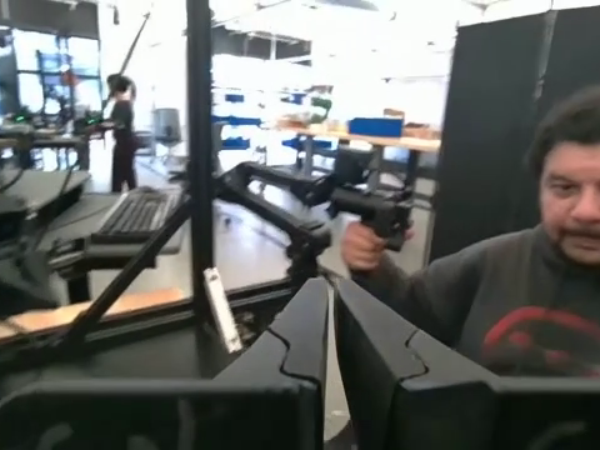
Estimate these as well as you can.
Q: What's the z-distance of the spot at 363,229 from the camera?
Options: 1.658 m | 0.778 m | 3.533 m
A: 0.778 m
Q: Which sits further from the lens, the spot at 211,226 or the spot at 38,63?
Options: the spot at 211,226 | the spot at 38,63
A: the spot at 38,63
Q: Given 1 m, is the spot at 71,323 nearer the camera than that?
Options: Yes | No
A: Yes
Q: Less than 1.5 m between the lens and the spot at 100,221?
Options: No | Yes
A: Yes
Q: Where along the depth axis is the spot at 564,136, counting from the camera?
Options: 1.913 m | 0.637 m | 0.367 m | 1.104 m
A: 0.637 m
